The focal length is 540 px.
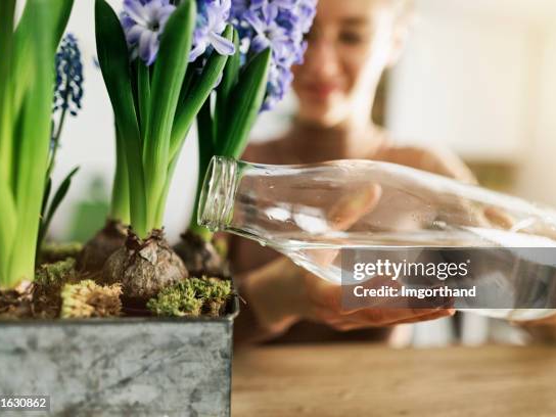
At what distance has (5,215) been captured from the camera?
30 centimetres

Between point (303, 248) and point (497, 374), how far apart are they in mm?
297

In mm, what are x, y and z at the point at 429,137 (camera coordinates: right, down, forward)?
(526, -246, 1849)

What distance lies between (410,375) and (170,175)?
1.09ft

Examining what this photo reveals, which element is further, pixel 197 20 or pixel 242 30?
pixel 242 30

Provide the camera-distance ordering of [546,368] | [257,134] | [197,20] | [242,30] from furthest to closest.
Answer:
[257,134]
[546,368]
[242,30]
[197,20]

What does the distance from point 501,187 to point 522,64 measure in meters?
0.48

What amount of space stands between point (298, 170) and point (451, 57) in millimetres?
1640

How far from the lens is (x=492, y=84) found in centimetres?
198

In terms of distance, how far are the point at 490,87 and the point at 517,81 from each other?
0.16 m

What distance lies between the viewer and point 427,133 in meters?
1.85

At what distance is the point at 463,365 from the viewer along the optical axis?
0.59 metres

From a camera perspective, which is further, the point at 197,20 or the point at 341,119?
the point at 341,119

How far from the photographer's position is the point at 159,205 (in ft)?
1.27

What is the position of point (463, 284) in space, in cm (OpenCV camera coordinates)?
(15, 6, 43)

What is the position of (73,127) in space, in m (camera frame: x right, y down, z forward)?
(-0.44, -0.18, 1.16)

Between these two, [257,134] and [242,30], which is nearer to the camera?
[242,30]

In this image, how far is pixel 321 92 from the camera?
38.2 inches

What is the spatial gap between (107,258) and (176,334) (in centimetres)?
11

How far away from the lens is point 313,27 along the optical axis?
94 cm

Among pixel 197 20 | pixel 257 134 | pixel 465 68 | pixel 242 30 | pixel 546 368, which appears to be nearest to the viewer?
pixel 197 20

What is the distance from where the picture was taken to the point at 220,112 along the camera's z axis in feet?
1.44

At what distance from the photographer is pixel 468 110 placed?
1.92 m
